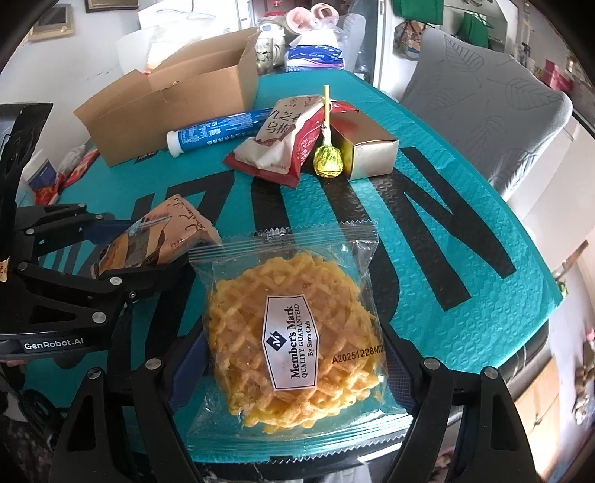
Comparing the surface at <328, 377> and the surface at <140, 357>, the more distant object is the surface at <140, 357>.
A straight line from the surface at <328, 377> to the surface at <207, 401> would be 67 millimeters long.
Of the surface at <125, 341> and the surface at <207, 401>, the one nearer the lens is the surface at <207, 401>.
From the look of it, the surface at <247, 313> is 96 millimeters from the camera.
The picture puts the surface at <180, 375> at a depth of 68 millimeters.
